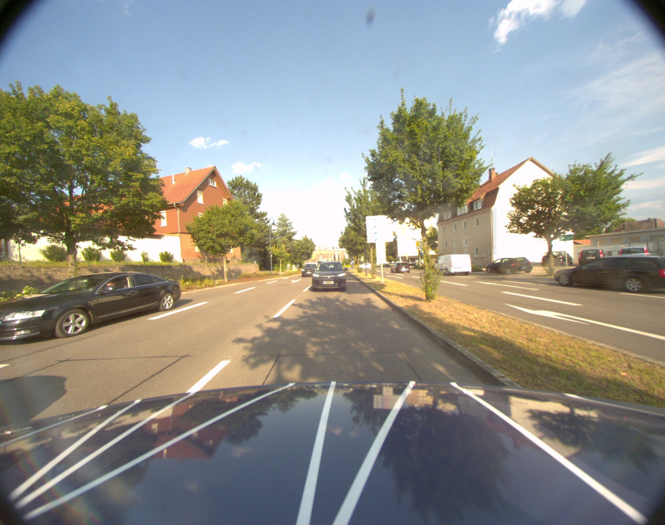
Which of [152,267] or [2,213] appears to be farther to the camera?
[152,267]

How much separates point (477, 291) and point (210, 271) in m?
25.4

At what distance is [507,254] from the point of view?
2667 cm

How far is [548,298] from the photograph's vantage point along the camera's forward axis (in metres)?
9.04

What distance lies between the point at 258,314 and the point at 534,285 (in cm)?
1437

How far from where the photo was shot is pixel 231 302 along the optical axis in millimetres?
10662

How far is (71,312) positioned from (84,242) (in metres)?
7.15

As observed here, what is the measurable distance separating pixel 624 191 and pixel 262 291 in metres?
21.5

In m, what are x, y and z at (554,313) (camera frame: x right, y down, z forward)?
(6.29, 1.38, 6.65)

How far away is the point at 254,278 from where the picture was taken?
24.2 metres

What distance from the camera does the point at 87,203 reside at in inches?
379

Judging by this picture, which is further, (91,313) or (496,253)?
(496,253)

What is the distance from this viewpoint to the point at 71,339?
5409 millimetres

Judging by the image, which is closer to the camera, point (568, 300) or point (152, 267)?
point (568, 300)

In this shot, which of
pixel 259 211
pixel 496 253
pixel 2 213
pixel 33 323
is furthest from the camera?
pixel 259 211

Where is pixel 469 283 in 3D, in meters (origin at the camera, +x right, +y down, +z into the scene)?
(8.57, 1.18, 14.70)

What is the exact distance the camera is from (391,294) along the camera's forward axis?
10433 mm

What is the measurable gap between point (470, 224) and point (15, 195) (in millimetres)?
37439

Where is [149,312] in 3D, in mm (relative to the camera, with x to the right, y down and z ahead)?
(-5925, 1533, 7516)

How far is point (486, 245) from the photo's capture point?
2808cm

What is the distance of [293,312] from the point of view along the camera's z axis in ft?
26.4

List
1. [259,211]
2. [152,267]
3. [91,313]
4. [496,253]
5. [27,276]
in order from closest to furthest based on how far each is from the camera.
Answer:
[91,313], [27,276], [152,267], [496,253], [259,211]

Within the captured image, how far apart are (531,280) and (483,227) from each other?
15100 millimetres
